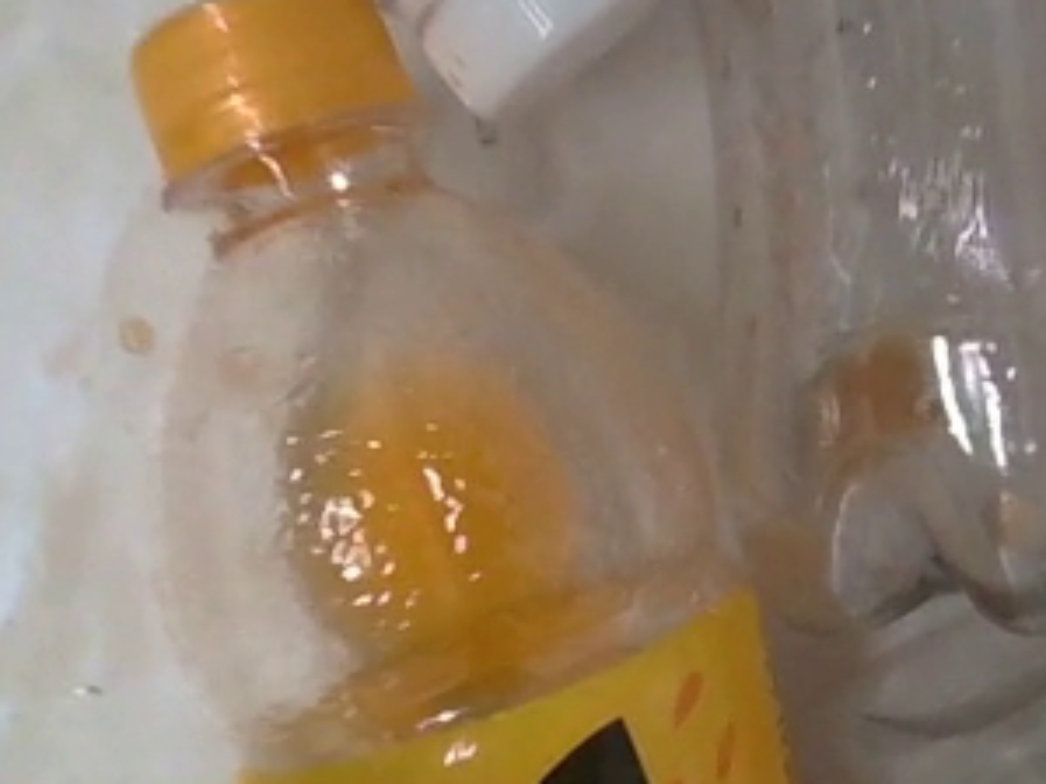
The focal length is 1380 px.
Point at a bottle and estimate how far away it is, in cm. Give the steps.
Position in the image: (456, 600)
Opposite edges: (227, 717), (719, 545)
Span in the image = √((719 − 227)² + (717 − 545)²) = 521 px
True span ≈ 5.4 cm
Depth = focal length × true span / span in the image = 1380 × 5.4 / 521 = 14.3 cm
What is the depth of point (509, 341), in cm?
15.3
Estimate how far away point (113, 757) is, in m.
0.182
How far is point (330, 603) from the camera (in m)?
0.134
